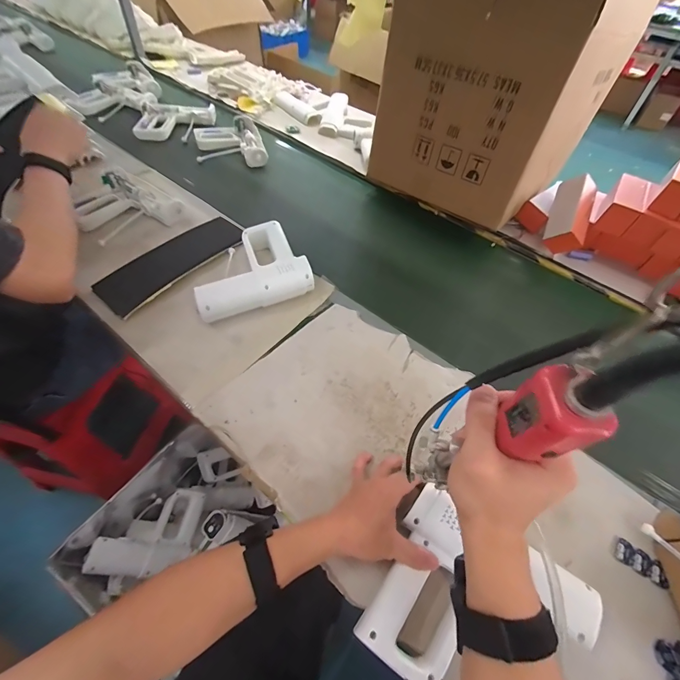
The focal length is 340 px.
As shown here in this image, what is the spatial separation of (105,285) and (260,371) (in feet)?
1.191

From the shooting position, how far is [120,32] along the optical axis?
1.589 m

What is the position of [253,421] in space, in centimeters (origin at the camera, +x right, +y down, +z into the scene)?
(-13.0, 12.3, 50.8)

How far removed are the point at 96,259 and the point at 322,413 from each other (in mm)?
552

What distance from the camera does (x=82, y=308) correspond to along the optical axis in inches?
26.94

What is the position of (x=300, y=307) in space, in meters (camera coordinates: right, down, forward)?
(-0.075, -0.062, 0.643)

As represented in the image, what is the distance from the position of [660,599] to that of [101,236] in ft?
3.574

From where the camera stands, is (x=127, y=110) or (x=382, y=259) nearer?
(x=382, y=259)

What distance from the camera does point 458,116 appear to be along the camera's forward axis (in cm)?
68.8

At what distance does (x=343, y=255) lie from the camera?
809 millimetres

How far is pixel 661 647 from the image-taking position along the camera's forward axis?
1.254 ft

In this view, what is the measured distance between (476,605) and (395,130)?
0.866m

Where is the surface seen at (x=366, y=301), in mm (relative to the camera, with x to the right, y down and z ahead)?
(68, -99, 860)

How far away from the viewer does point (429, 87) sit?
697 mm

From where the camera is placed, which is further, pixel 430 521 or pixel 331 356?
pixel 331 356

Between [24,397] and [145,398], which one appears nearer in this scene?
[24,397]

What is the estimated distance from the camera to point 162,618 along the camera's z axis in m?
0.288

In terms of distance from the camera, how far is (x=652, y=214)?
70.8 centimetres

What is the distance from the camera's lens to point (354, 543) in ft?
1.235

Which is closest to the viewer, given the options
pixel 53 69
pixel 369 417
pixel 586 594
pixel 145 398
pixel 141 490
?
pixel 586 594

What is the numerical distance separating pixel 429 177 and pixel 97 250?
28.87 inches

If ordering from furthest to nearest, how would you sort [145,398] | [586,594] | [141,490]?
[145,398] > [141,490] > [586,594]

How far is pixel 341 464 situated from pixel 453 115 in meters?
0.709
